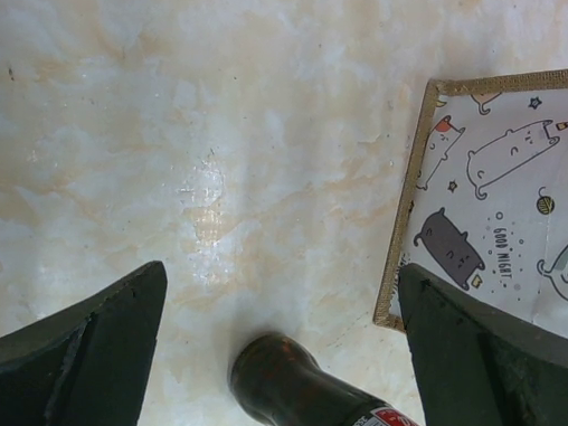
Question: Which lies at the greater depth: pixel (277, 202) or pixel (155, 106)? Reply in plain English.
Answer: Probably pixel (277, 202).

Question: how far pixel (217, 41) from the dark cola bottle at pixel (296, 391)
I need it in cm. A rough figure will do. Reply in plain English.
Answer: Around 22 cm.

Question: Checking: how far is pixel (155, 106) from pixel (483, 126), in cm? A rough figure will do. Reply in plain English.
Answer: Estimated: 24 cm.

Question: Depth to the dark cola bottle at pixel (296, 391), please. I need it in cm. A rough figure will do. Reply in plain English.
Answer: About 26 cm.

Question: Checking: how far is pixel (483, 126) from my camera right now, in cm? A rough figure will do. Reply in plain English.
Answer: Approximately 33 cm.

Question: Estimate the camera's range to pixel (539, 126). I need it in cm. A rough figure will do. Reply in plain English.
Answer: Close to 29 cm.

